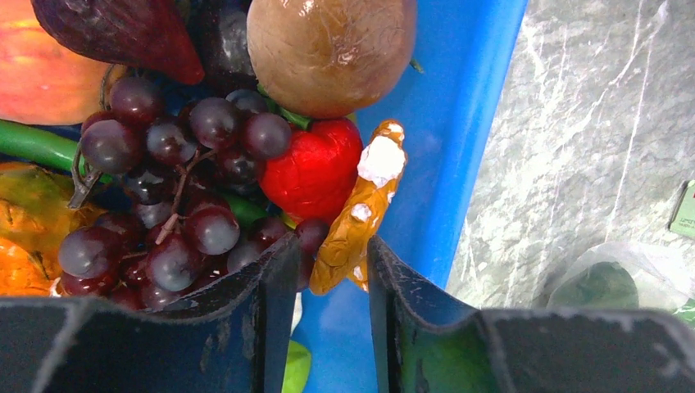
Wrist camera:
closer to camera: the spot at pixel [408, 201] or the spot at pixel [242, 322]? The spot at pixel [242, 322]
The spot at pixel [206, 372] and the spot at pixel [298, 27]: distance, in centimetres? 11.5 centimetres
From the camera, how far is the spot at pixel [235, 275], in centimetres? 9.6 centimetres
